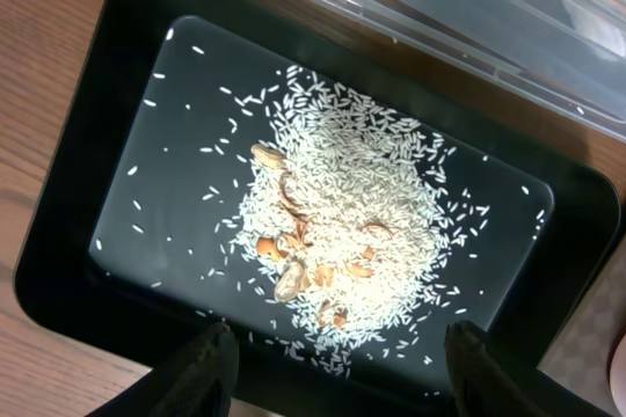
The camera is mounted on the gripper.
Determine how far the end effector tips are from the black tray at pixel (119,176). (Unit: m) Straight-line range from the fingertips to the black tray at pixel (119,176): 0.179 metres.
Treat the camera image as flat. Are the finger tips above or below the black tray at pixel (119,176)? In the camera image, the finger tips are below the black tray at pixel (119,176).
